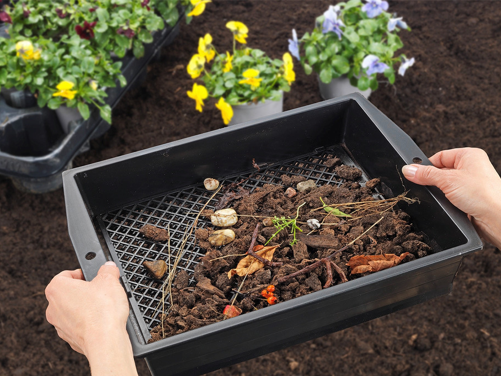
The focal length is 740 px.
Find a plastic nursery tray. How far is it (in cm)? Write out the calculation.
Location: (229, 160)
Edge pixels: (73, 246), (457, 210)
Size in pixels = √((457 − 73)² + (246 − 210)²) = 386 px
Real size ≈ 35.1 cm
Distance from the camera = focal length × real size ÷ size in pixels = 740 × 35.1 ÷ 386 = 67.3 cm
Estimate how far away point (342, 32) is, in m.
1.04
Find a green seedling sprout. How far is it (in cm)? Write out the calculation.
Location: (286, 224)
Edge pixels: (265, 245), (305, 202)
Size in pixels = √((305 − 265)² + (245 − 202)²) = 59 px
Real size ≈ 5.3 cm
Distance from the camera = focal length × real size ÷ size in pixels = 740 × 5.3 ÷ 59 = 66.5 cm
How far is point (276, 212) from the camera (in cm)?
68.9
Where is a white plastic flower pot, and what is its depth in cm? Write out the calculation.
Location: (255, 110)
Edge pixels: (230, 120), (283, 103)
Size in pixels = √((283 − 230)² + (120 − 103)²) = 56 px
Real size ≈ 7.9 cm
Distance from the camera = focal length × real size ÷ size in pixels = 740 × 7.9 ÷ 56 = 104.4 cm
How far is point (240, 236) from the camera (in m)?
0.68
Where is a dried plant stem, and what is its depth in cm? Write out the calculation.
Location: (179, 258)
Edge pixels: (162, 334), (219, 186)
Size in pixels = √((219 − 162)² + (334 − 186)²) = 159 px
Real size ≈ 14.3 cm
Distance from the camera = focal length × real size ÷ size in pixels = 740 × 14.3 ÷ 159 = 66.6 cm
